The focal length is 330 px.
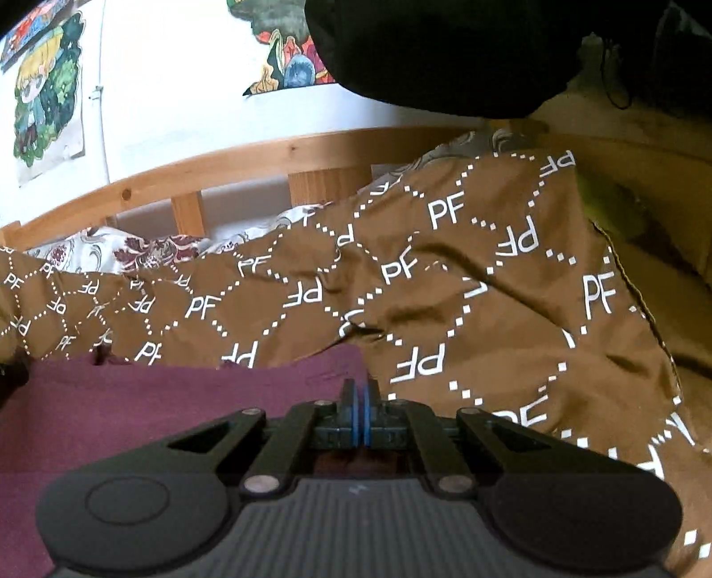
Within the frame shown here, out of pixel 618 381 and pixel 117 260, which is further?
pixel 117 260

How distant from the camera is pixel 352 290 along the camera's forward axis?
9.28 inches

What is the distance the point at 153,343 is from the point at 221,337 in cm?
7.5

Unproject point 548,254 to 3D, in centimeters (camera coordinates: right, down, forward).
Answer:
(12.1, -2.3, 18.3)

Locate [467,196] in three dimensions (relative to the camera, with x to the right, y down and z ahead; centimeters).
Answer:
(8.9, -7.6, 24.9)

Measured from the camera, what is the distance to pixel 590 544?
29 millimetres

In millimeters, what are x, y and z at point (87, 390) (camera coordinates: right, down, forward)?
(-236, 84, 208)

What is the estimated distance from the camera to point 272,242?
32.5 centimetres

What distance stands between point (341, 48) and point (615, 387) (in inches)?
11.25

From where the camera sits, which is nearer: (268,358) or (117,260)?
(268,358)

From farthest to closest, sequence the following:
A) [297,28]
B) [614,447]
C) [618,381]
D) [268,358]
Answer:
[297,28] > [268,358] > [618,381] > [614,447]

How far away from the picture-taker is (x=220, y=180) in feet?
1.444

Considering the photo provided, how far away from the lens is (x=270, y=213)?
485 millimetres

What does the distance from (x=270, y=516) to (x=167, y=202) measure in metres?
0.527

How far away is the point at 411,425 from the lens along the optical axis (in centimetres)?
8.1

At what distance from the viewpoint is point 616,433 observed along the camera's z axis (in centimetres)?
8.5

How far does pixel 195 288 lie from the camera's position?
304 millimetres

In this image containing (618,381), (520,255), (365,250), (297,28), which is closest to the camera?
(618,381)

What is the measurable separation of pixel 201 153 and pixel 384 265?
0.414 meters

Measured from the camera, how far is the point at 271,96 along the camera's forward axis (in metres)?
0.453

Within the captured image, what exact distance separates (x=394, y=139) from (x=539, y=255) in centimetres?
31.8

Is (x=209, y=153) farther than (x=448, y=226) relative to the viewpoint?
Yes

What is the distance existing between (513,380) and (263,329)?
0.186 metres
